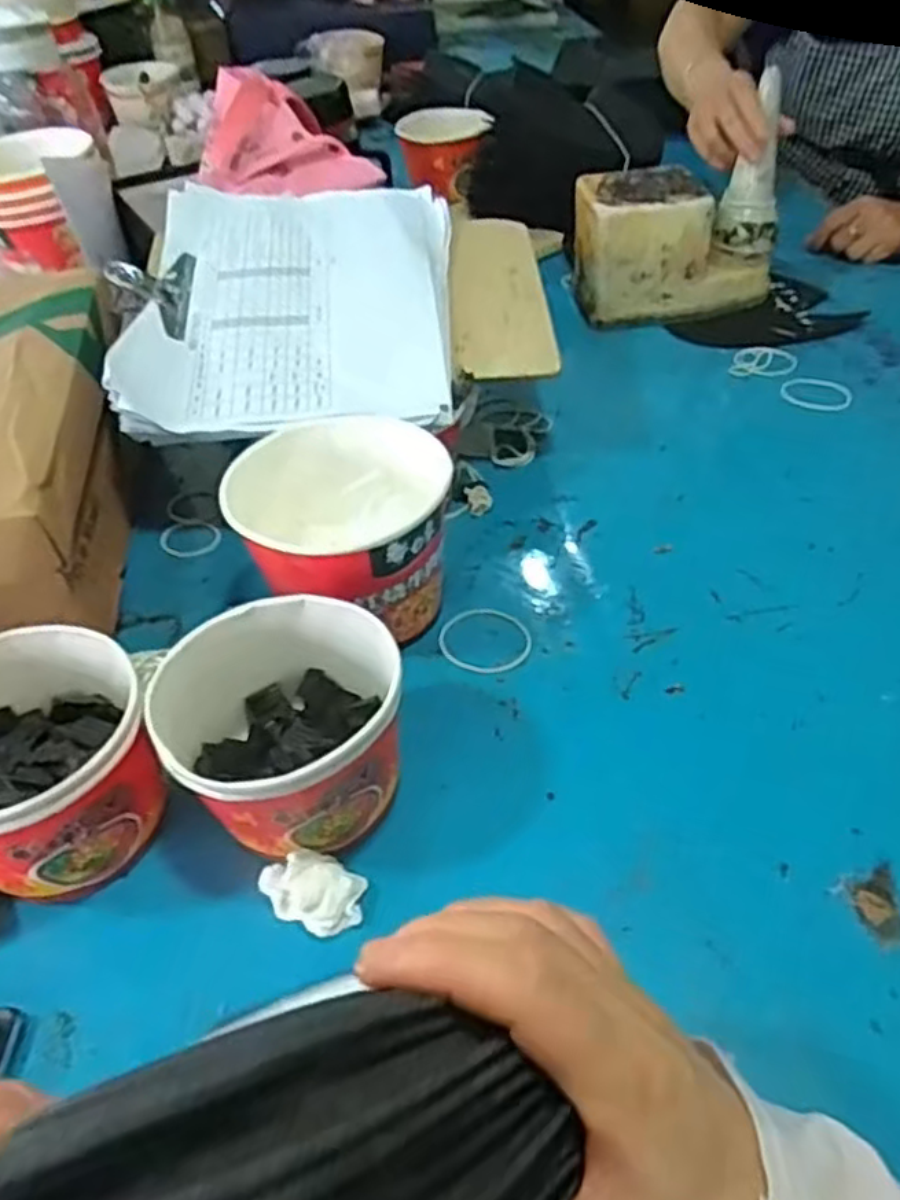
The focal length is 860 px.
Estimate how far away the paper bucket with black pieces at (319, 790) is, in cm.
44.3
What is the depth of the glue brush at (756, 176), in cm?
82.0
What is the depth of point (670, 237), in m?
0.808
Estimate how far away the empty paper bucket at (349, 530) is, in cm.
53.1
